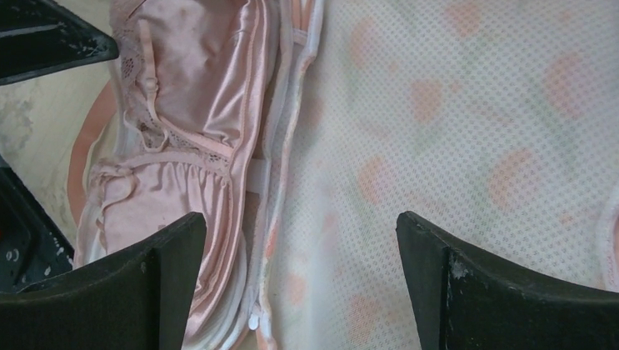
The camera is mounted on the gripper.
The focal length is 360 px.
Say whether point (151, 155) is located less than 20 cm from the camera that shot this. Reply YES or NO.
NO

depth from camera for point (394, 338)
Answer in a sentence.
From where the picture was taken, point (394, 338) is about 20.3 cm away.

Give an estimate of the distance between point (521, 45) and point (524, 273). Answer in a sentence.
From point (521, 45) to point (524, 273) it is 14.8 cm.

